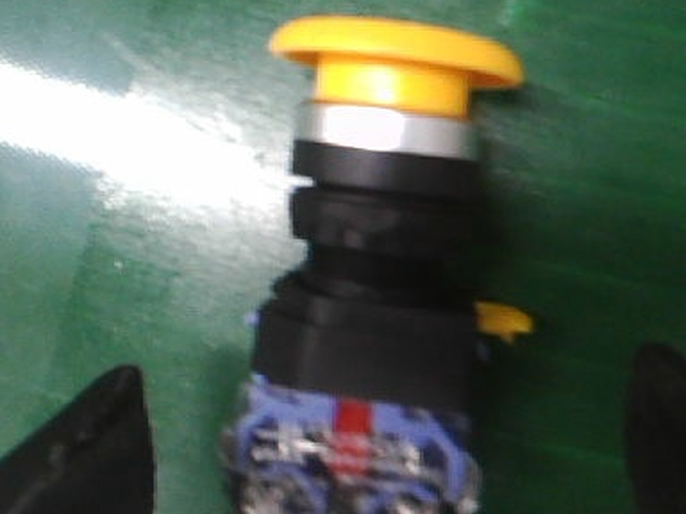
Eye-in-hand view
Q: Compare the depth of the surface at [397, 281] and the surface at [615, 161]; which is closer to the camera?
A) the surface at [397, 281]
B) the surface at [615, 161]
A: A
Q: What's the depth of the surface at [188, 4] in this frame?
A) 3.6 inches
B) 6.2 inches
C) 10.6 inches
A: B
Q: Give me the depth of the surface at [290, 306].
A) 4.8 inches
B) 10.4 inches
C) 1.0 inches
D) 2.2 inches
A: A
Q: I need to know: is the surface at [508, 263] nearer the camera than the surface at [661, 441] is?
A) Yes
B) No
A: B
